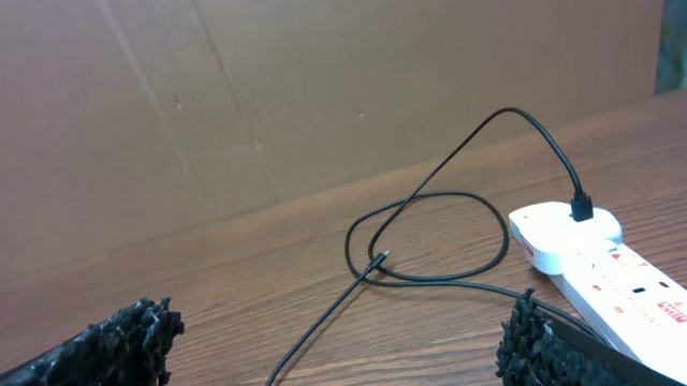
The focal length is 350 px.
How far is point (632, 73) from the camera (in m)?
0.557
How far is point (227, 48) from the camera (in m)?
0.554
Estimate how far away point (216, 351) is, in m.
0.363
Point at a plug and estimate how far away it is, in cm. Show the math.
Pixel: (581, 203)
Endpoints: (579, 193), (583, 220)
Apparent span = √((583 − 579)² + (220 − 193)²) = 27 px
Actual span ≈ 2.3 cm
Depth = focal length × actual span ÷ apparent span = 350 × 2.3 ÷ 27 = 29.8 cm
